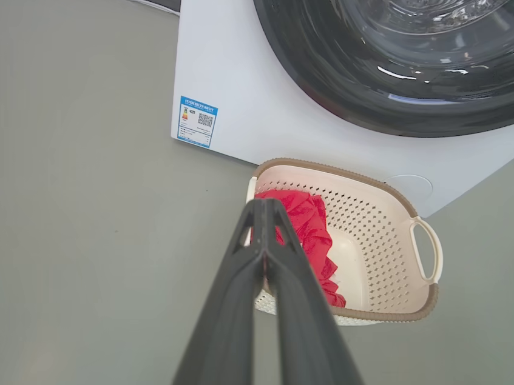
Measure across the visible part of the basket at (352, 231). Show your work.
True span ~ 28.6 cm
Edge pixels: (300, 160), (417, 319)
Span in pixels = sqrt((417 - 300)**2 + (319 - 160)**2) = 197 px
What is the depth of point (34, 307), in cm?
39.0
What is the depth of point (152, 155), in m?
0.589
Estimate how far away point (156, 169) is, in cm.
57.3
